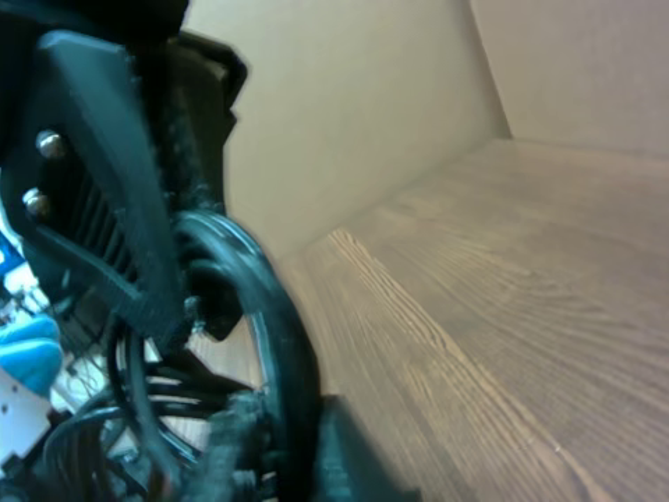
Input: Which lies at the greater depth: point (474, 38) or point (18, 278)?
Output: point (18, 278)
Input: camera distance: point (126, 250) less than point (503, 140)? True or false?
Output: true
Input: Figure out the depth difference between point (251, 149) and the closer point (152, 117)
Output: 0.750 m
